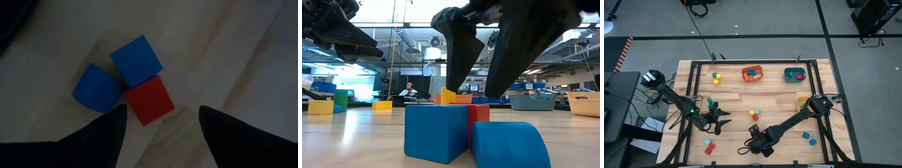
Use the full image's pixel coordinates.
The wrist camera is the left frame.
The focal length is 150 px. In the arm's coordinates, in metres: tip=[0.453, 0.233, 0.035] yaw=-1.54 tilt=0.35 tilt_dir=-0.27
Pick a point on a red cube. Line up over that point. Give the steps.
Red cube: at (150, 99)
Going straight down, the gripper lands at: (161, 107)
Gap right in the image ≈ -0.010 m
Gap up in the image ≈ 0.007 m
Image right, in the arm's axes = (cos(yaw), sin(yaw)) = (cos(-1.54), sin(-1.54)) = (0.031, -1.000)
Image up, in the arm's axes = (-sin(yaw), cos(yaw)) = (1.000, 0.031)
Move = gap right · image right + gap up · image up = -0.010 · (0.031, -1.000) + 0.007 · (1.000, 0.031) = (0.007, 0.010) m
Goal = tip + move = (0.453, 0.233) + (0.007, 0.010) = (0.460, 0.243) m
Length of the move = √(0.007² + 0.010²) = 0.012 m
Lined up already (within 0.02 m)? 0.012 < 0.02, so yes
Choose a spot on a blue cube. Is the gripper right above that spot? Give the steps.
Blue cube: at (136, 60)
Going straight down, the gripper lands at: (161, 107)
Gap right in the image ≈ -0.021 m
Gap up in the image ≈ 0.038 m
Image right, in the arm's axes = (cos(yaw), sin(yaw)) = (cos(-1.54), sin(-1.54)) = (0.031, -1.000)
Image up, in the arm's axes = (-sin(yaw), cos(yaw)) = (1.000, 0.031)
Move = gap right · image right + gap up · image up = -0.021 · (0.031, -1.000) + 0.038 · (1.000, 0.031) = (0.037, 0.022) m
Goal = tip + move = (0.453, 0.233) + (0.037, 0.022) = (0.490, 0.255) m
Length of the move = √(0.037² + 0.022²) = 0.043 m
Lined up (within 0.02 m)? 0.043 ≥ 0.02, so no
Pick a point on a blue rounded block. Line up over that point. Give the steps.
Blue rounded block: at (96, 88)
Going straight down, the gripper lands at: (161, 107)
Gap right in the image ≈ -0.053 m
Gap up in the image ≈ 0.016 m
Image right, in the arm's axes = (cos(yaw), sin(yaw)) = (cos(-1.54), sin(-1.54)) = (0.031, -1.000)
Image up, in the arm's axes = (-sin(yaw), cos(yaw)) = (1.000, 0.031)
Move = gap right · image right + gap up · image up = -0.053 · (0.031, -1.000) + 0.016 · (1.000, 0.031) = (0.014, 0.053) m
Goal = tip + move = (0.453, 0.233) + (0.014, 0.053) = (0.467, 0.286) m
Length of the move = √(0.014² + 0.053²) = 0.055 m
Lined up already (within 0.02 m)? 0.055 ≥ 0.02, so no
